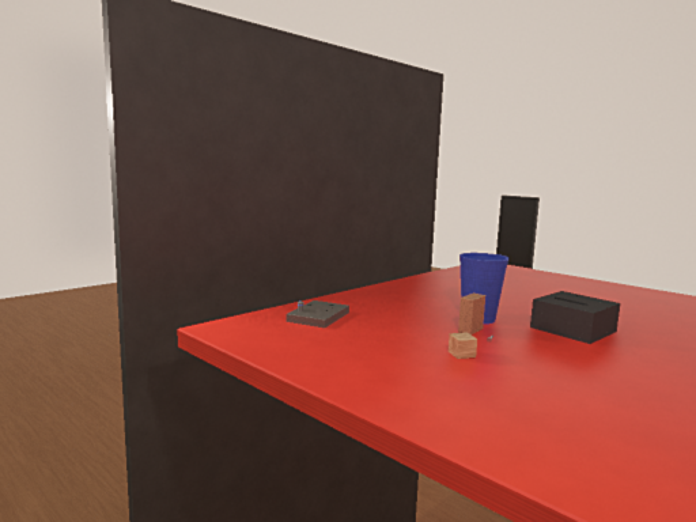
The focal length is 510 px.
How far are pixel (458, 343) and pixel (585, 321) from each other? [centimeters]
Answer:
21.9
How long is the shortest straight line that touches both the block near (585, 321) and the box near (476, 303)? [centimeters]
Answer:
8.1
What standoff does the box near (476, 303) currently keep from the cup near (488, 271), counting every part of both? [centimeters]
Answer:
1.5
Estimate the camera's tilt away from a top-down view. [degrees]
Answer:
79
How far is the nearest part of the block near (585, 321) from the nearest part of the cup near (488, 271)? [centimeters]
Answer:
4.9
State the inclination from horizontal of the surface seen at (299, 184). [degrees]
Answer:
90
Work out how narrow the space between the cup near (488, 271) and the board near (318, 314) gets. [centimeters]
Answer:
18.7
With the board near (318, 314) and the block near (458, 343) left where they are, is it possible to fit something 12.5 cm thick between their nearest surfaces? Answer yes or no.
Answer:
Yes
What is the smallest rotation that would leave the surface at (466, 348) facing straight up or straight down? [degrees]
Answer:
90
